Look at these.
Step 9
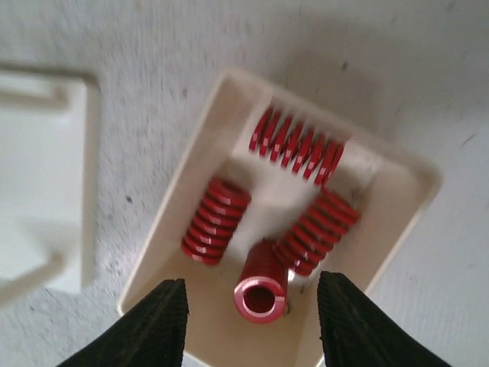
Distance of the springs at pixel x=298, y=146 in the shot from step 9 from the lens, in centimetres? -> 18.6 cm
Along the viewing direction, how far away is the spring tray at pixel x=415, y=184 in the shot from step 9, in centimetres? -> 15.5 cm
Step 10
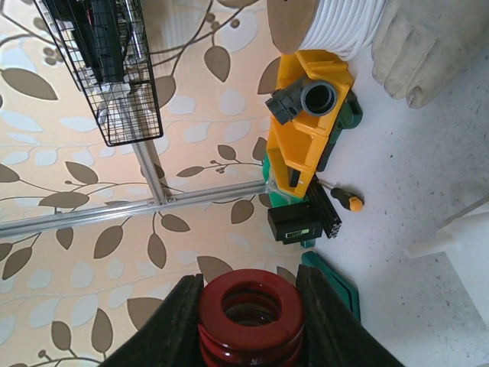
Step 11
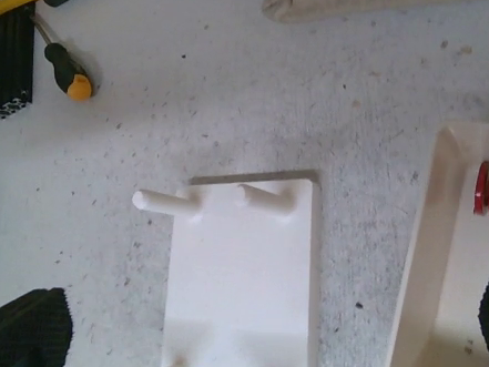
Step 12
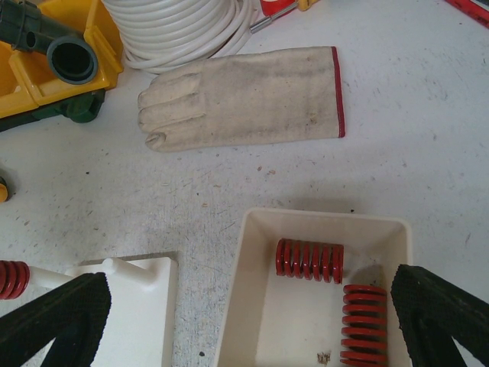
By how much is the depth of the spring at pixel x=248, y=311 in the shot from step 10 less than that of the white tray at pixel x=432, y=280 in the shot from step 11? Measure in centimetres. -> 14.0 cm
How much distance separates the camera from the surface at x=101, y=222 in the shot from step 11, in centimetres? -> 41.3 cm
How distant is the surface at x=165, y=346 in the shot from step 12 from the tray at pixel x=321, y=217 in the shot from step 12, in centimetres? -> 16.9 cm
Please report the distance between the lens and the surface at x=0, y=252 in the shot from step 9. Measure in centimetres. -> 24.6 cm
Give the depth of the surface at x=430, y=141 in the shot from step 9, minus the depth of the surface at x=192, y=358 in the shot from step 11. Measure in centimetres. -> -12.1 cm
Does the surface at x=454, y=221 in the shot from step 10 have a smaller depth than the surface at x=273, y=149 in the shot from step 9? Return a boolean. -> false
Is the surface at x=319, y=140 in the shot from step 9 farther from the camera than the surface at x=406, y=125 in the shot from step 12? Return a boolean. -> false
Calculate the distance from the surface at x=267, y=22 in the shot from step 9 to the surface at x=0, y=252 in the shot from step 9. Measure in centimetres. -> 26.6 cm
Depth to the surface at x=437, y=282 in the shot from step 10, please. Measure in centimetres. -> 38.8 cm
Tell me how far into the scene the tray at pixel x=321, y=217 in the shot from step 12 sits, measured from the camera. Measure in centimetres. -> 20.3 cm
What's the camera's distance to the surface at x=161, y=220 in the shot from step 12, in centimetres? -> 31.8 cm
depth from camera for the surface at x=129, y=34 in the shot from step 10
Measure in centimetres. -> 35.4 cm
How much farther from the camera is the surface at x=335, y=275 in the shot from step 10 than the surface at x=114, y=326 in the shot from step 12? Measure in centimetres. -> 40.1 cm
